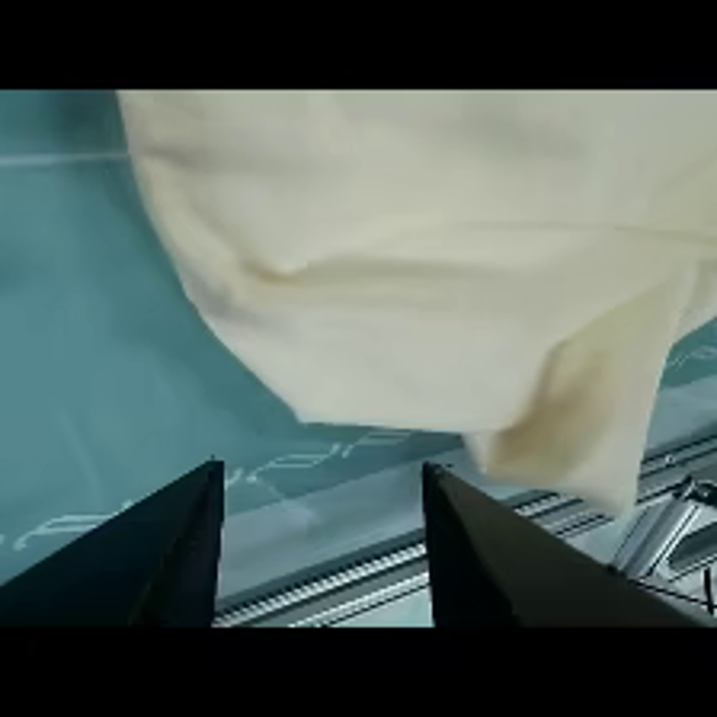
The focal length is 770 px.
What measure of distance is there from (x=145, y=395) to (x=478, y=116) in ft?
0.38

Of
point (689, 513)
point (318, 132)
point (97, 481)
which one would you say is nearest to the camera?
point (318, 132)

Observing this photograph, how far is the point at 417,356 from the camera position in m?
0.23

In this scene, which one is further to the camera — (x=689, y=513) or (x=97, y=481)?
(x=689, y=513)

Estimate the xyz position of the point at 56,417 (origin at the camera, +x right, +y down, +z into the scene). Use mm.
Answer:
(-71, 12, 197)

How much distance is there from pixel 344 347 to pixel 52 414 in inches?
3.12

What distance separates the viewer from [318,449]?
0.26m

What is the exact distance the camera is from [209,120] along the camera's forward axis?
0.16 m

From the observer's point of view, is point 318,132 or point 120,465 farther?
point 120,465

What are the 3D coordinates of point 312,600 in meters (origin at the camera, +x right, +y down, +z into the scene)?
(-0.009, 0.097, 0.323)

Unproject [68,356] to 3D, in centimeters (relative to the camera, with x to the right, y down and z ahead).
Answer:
(-6.5, -0.3, 18.7)

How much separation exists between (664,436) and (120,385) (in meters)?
0.30

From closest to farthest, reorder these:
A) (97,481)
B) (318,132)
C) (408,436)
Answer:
(318,132) → (97,481) → (408,436)

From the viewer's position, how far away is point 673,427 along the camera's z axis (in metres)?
0.39

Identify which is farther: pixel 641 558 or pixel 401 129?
pixel 641 558

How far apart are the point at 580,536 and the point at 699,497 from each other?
65 mm

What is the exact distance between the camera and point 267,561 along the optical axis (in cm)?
28.8

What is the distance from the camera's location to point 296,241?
192mm

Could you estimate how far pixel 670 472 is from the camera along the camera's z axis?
1.364 feet

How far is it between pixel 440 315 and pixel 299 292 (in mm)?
52

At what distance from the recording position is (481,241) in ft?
0.75

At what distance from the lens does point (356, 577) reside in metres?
0.33

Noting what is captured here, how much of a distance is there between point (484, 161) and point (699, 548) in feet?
1.45
